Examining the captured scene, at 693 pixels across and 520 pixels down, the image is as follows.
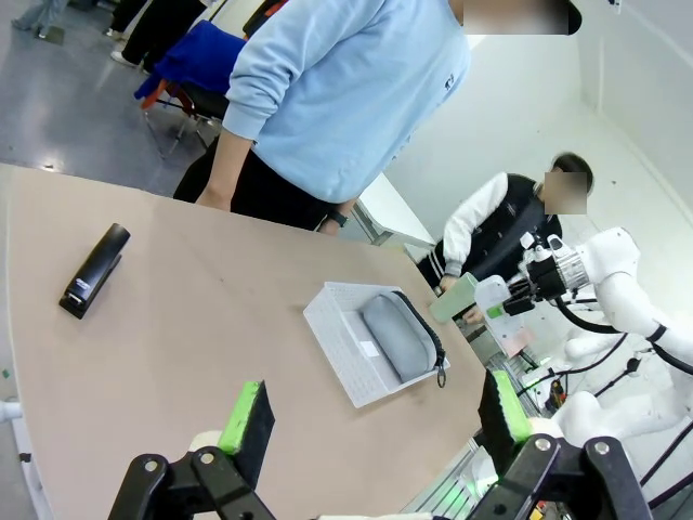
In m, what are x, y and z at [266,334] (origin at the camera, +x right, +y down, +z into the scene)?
(-0.120, 0.102, 0.575)

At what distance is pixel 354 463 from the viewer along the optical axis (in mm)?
518

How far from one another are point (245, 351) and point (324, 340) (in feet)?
0.526

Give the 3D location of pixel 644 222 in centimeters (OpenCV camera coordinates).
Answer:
(242.2, -35.3, 253.8)

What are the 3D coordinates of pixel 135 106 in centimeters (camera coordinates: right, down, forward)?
(-143.7, -108.6, 226.3)

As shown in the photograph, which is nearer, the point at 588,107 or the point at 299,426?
the point at 299,426

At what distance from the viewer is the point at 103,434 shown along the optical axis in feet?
0.980

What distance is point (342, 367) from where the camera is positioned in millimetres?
619

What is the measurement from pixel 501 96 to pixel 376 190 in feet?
4.932

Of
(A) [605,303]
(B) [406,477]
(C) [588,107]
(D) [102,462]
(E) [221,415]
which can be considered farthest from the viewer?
(C) [588,107]

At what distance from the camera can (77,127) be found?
171.6cm

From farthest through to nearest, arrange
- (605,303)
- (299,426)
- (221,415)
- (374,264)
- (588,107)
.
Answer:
(588,107)
(374,264)
(605,303)
(299,426)
(221,415)

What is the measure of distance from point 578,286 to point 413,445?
17.84 inches

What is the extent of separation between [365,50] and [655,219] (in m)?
3.071

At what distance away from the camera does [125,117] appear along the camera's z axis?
210.5 cm

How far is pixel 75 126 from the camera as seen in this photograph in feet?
5.624

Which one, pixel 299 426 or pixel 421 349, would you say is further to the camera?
pixel 421 349

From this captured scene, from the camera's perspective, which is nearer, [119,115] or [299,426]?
[299,426]

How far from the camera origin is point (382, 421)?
62.9cm

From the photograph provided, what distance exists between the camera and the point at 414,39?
67.2 centimetres

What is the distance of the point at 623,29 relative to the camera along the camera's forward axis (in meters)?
1.703

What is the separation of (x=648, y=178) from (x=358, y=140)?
3060mm

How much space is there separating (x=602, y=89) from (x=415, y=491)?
318.4 centimetres
